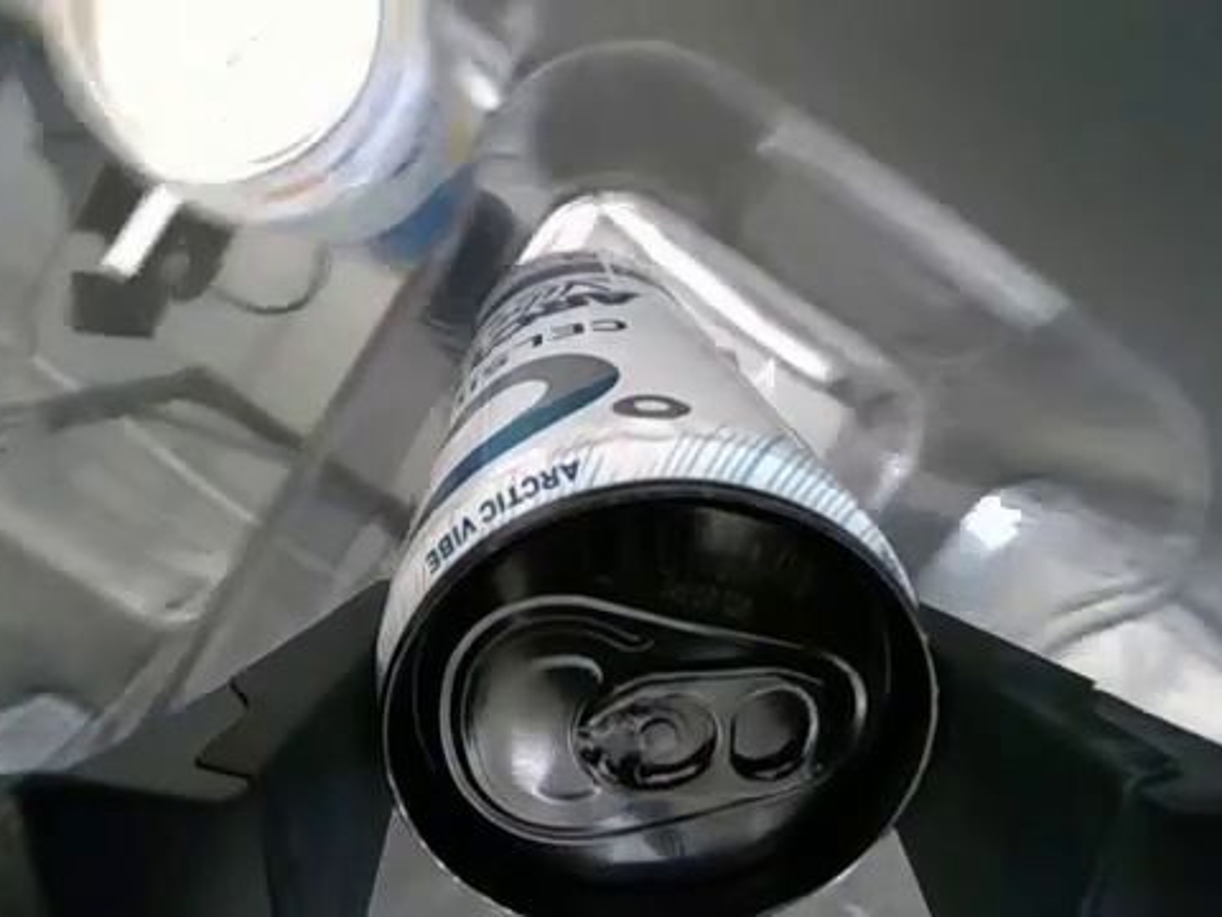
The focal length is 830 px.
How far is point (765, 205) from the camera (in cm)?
26.8
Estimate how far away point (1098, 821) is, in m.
0.061
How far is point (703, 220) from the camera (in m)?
0.269
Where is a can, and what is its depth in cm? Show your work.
Pixel: (658, 678)
Endpoints: (393, 583), (907, 583)
Size in the image = 907 − 393 = 514 px
True size ≈ 4.9 cm
Depth = focal length × true size ÷ size in the image = 830 × 4.9 ÷ 514 = 7.9 cm
